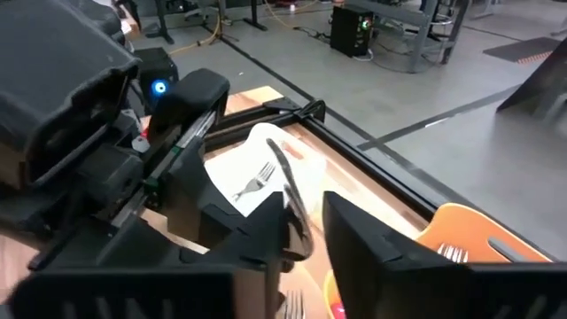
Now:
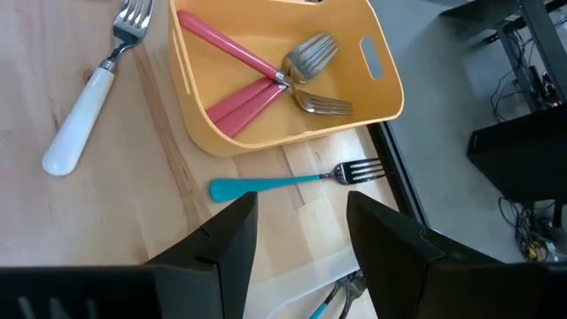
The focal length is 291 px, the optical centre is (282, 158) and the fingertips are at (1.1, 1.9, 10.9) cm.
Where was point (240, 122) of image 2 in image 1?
out of view
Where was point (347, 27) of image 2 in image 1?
[466, 236]
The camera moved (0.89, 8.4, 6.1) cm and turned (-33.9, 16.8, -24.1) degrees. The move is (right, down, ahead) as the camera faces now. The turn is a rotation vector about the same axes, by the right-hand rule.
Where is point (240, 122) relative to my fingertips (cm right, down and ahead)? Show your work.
In image 1: out of view, so can't triangulate
Depth ≈ 25.3 cm
Right of the camera = (x − centre x) × depth ÷ focal length = (240 − 282) × 25.3 ÷ 291 = -3.7 cm
Down from the camera = (y − centre y) × depth ÷ focal length = (122 − 158) × 25.3 ÷ 291 = -3.1 cm
From the fingertips = (right, down, depth) − fingertips = (-3.7, -3.1, 25.3) − (1.1, 1.9, 10.9) = (-4.8, -5.0, 14.4) cm
Between the fingers? no
